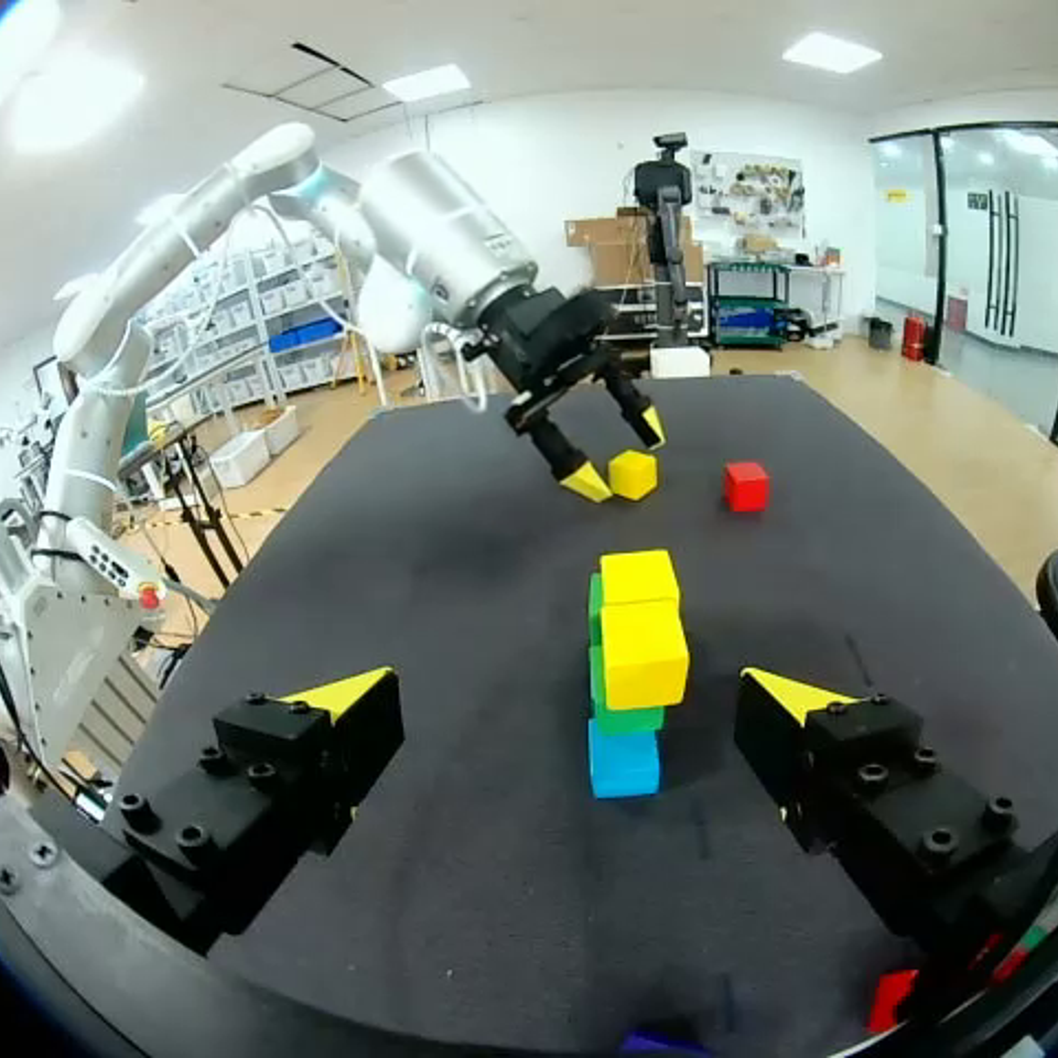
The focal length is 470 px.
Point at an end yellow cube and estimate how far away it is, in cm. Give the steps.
Position in the image: (631, 574)
Edges: (603, 582), (675, 576)
Span in pixels = sqrt((675 - 603)**2 + (582 - 576)**2) = 72 px
Physical span ~ 3.0 cm
Distance from the camera = focal length * physical span / span in pixels = 470 * 3.0 / 72 = 19.6 cm
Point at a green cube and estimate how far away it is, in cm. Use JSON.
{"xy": [618, 721], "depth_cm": 18.6}
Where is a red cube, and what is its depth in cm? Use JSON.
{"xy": [743, 479], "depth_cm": 36.8}
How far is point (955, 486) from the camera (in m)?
1.67
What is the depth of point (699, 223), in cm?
359.6
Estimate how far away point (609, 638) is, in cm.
16.5
